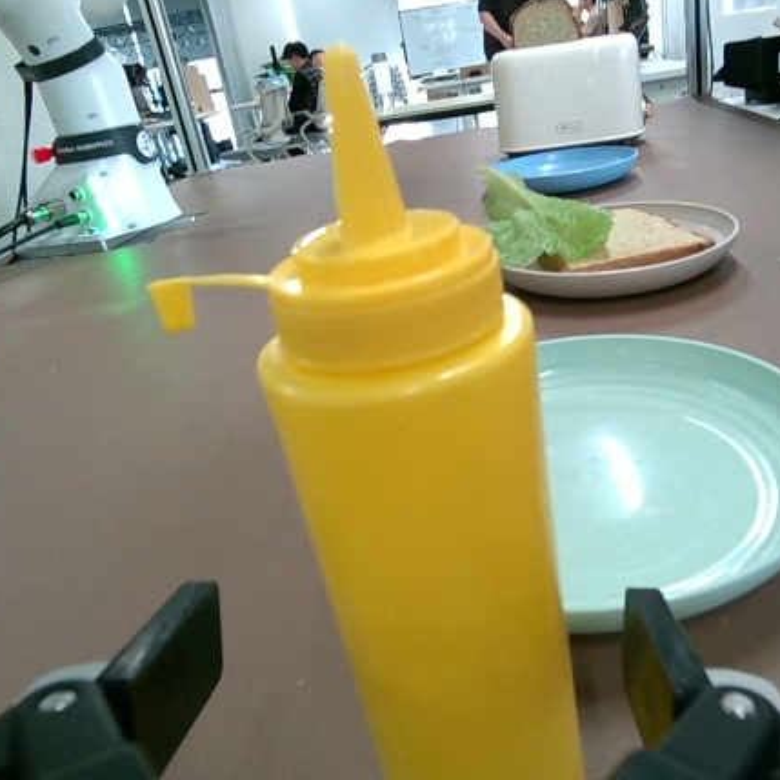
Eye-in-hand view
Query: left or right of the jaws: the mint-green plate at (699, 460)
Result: right
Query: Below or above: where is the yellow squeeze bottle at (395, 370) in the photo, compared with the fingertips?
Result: above
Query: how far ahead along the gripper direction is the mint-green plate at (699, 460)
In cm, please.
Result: 12.7
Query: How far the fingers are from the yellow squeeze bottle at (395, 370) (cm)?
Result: 8.5
